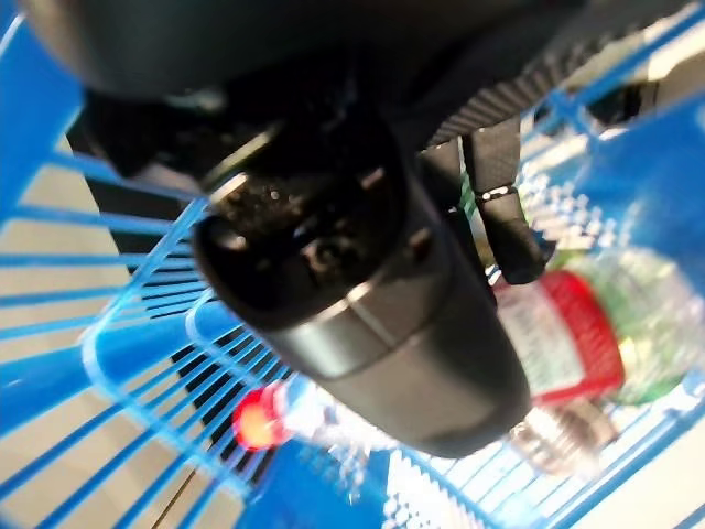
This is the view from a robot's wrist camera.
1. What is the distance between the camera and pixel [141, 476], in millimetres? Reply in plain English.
Measured from the camera, pixel [141, 476] is 547 mm away.
